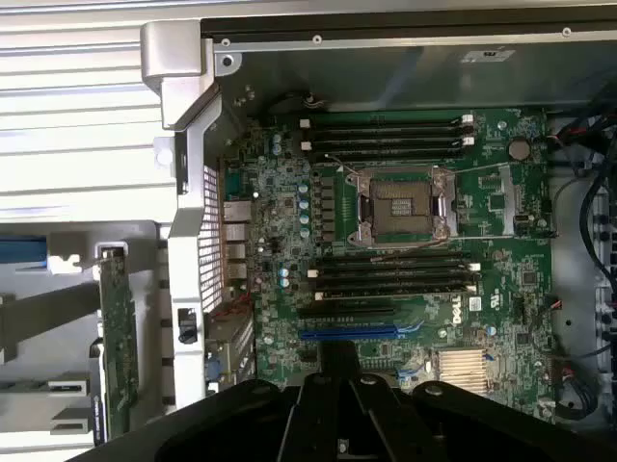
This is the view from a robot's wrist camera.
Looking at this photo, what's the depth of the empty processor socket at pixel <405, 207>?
35.3 centimeters
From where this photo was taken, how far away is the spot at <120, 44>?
37.1 centimeters
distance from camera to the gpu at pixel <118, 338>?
31.6 centimeters
